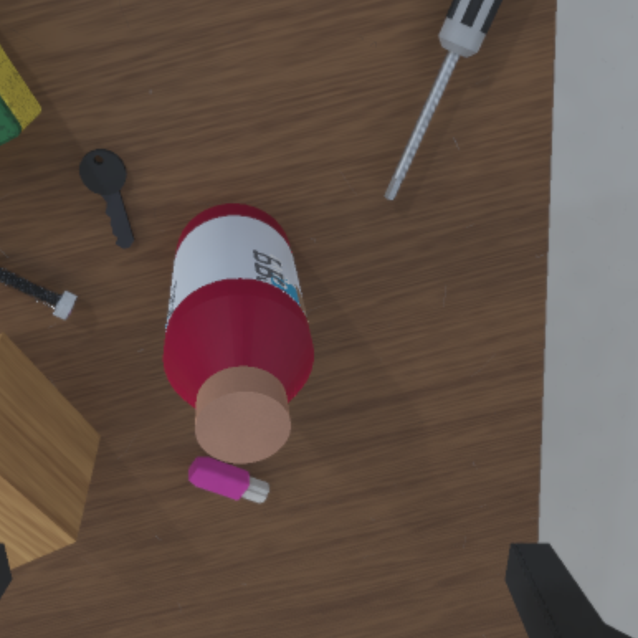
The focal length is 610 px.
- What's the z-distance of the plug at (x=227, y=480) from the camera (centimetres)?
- 35.0 centimetres.
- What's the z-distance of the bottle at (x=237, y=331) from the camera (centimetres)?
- 20.0 centimetres.
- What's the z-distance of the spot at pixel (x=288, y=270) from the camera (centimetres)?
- 24.5 centimetres.
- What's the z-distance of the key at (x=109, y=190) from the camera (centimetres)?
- 26.4 centimetres.
